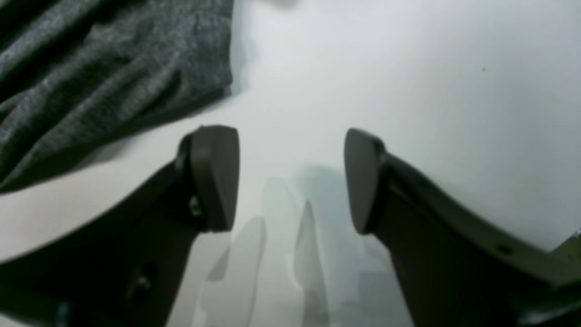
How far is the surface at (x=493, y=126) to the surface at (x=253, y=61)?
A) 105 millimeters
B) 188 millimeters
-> B) 188 millimeters
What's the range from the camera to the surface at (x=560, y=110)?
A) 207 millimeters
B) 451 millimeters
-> A) 207 millimeters
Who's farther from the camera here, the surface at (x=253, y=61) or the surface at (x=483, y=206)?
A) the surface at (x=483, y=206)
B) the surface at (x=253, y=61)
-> A) the surface at (x=483, y=206)
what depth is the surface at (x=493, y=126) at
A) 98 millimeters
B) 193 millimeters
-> B) 193 millimeters
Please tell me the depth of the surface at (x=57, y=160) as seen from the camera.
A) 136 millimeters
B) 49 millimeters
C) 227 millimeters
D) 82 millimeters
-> A) 136 millimeters
